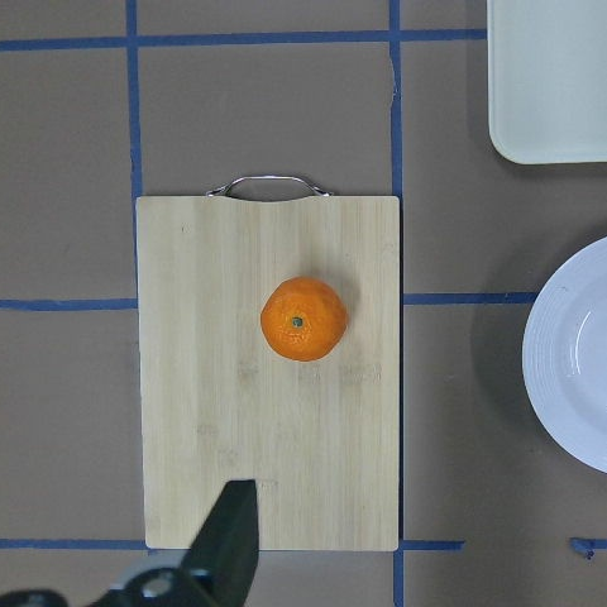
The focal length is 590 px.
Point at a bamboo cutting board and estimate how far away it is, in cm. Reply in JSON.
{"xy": [234, 410], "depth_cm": 55.0}
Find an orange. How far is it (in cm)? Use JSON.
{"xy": [304, 316], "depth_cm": 47.4}
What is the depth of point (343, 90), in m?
0.537
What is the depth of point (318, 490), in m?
0.555
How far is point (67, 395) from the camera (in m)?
0.566
